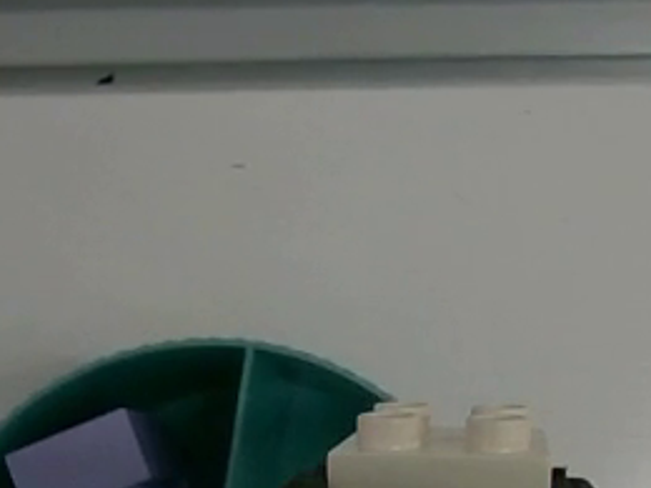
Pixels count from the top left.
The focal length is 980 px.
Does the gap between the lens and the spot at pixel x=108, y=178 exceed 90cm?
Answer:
no
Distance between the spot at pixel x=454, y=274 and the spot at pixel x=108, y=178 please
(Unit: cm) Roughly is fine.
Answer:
approximately 13cm
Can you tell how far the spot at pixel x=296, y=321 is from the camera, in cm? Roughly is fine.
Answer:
approximately 35cm
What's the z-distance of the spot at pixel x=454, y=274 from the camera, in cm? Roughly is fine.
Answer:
approximately 34cm
